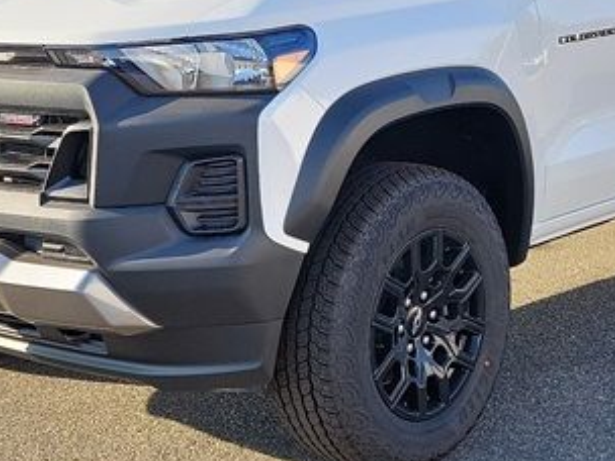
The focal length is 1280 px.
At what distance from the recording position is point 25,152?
10.7ft

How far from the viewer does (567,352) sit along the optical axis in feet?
15.3

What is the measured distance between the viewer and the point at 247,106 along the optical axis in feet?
10.3

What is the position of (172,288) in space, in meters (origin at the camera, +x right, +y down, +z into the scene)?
(-0.32, 0.14, 3.11)

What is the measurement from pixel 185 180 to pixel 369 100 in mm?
563

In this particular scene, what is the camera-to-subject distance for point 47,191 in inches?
125

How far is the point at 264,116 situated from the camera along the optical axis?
314 cm

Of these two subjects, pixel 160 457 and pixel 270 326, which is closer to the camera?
pixel 270 326

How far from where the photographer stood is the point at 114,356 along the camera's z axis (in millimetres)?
3279

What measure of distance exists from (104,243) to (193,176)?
10.4 inches

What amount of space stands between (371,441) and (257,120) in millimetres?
948

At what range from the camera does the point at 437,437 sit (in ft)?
12.0

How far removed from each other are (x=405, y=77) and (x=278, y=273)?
2.27 feet

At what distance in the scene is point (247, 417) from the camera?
13.5 feet

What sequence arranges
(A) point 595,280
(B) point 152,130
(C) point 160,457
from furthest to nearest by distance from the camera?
1. (A) point 595,280
2. (C) point 160,457
3. (B) point 152,130

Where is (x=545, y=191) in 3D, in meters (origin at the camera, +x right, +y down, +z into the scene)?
(0.76, -0.13, 4.03)

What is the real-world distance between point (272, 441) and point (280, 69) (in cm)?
127

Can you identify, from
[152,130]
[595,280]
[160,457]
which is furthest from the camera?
[595,280]

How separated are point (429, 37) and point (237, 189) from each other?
2.66 ft

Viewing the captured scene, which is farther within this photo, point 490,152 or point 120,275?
point 490,152

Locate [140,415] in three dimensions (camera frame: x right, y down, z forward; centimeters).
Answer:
(-53, 59, 415)

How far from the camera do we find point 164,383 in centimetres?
327
